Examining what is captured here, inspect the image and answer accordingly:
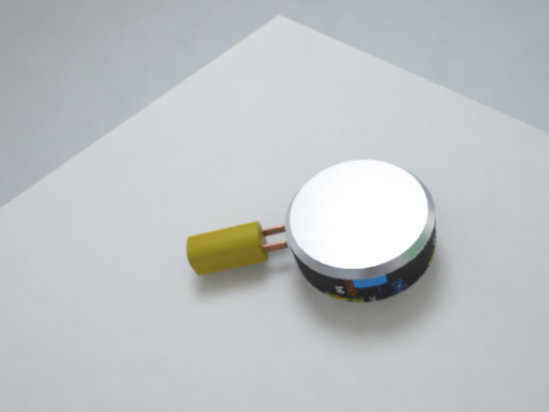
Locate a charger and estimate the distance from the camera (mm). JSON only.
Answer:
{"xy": [231, 247], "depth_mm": 305}

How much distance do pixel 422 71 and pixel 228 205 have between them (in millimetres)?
1617

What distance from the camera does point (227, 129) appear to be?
0.415 m

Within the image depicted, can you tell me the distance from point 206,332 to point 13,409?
0.429 ft

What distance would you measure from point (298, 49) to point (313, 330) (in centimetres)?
27.7

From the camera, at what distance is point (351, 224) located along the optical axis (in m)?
0.280

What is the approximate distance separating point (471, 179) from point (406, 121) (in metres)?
0.070

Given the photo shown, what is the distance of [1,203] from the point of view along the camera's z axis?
77.32 inches

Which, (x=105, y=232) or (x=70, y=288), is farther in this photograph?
(x=105, y=232)

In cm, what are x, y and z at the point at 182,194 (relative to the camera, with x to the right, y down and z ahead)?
(-7.1, -0.8, 38.0)

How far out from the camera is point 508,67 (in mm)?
1703

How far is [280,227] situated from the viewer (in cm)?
31.6

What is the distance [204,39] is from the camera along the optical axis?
7.679 ft

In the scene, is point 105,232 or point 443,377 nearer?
point 443,377

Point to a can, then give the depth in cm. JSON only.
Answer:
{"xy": [362, 230], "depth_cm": 27.5}

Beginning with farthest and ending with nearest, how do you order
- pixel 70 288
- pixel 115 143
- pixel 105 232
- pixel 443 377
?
pixel 115 143 > pixel 105 232 > pixel 70 288 > pixel 443 377

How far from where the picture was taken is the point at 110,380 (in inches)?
11.62

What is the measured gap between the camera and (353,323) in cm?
28.0

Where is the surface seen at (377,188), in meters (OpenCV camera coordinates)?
(0.060, -0.010, 0.291)
